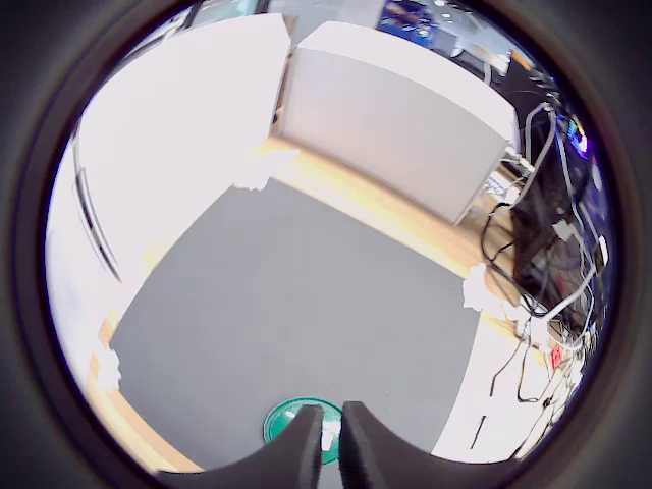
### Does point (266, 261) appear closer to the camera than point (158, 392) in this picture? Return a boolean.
False

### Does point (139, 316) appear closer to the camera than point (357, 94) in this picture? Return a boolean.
True

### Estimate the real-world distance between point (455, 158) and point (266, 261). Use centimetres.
27.5 centimetres.

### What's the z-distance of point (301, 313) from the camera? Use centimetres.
29.5 centimetres.

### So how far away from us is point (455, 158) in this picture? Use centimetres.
32.9 centimetres.

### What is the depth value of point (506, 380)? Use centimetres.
27.1 centimetres.

